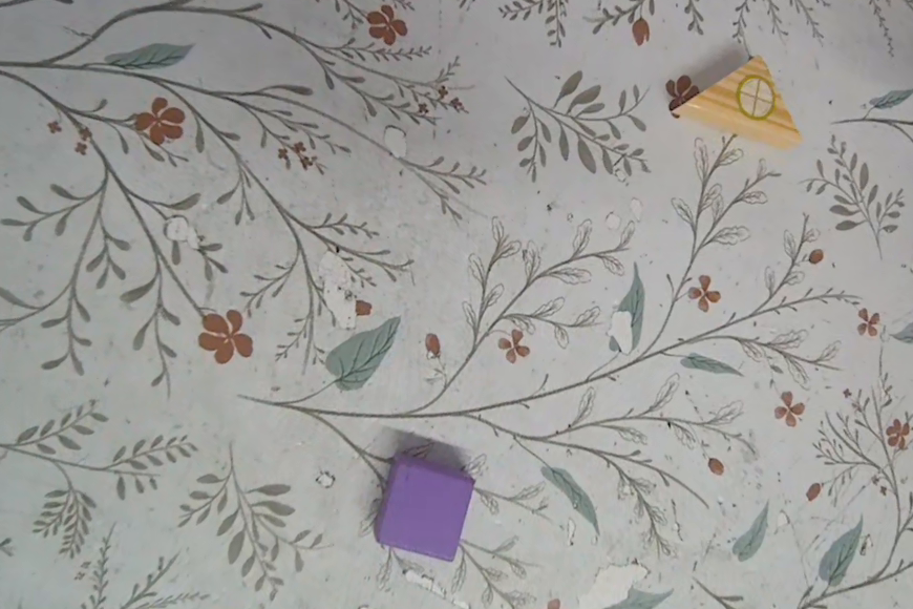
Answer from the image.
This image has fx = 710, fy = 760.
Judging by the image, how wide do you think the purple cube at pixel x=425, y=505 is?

approximately 3.1 centimetres

